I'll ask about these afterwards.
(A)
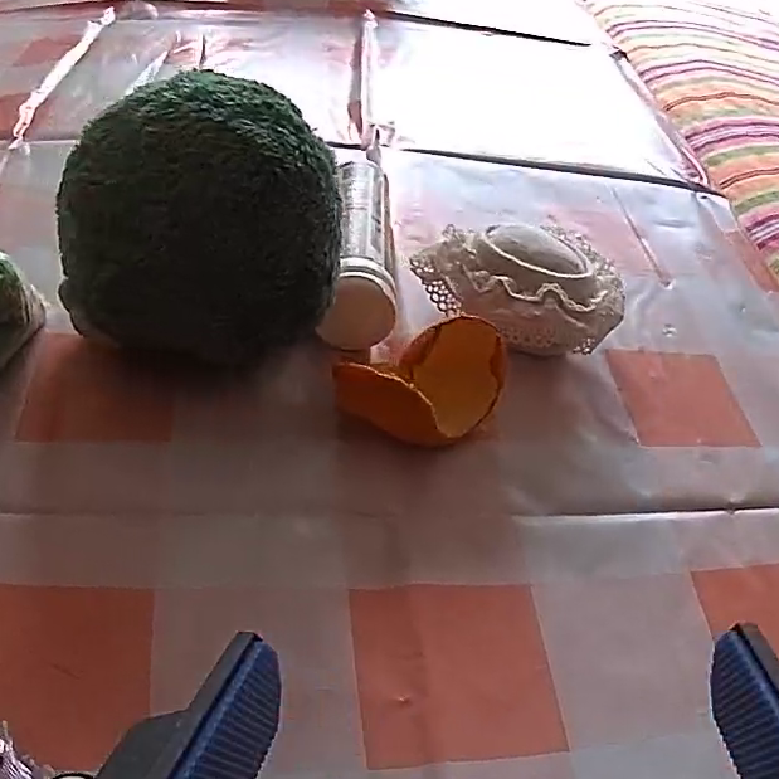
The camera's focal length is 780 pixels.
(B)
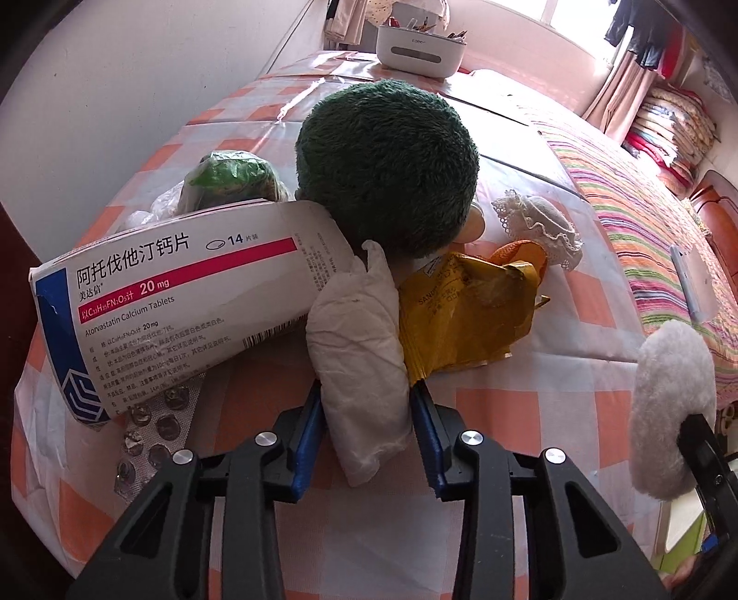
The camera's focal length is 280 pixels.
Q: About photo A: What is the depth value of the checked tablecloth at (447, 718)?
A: It's roughly 200 mm from the lens.
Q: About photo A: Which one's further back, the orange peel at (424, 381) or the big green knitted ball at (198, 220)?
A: The orange peel.
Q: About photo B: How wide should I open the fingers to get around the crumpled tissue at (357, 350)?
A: Just about 33 mm.
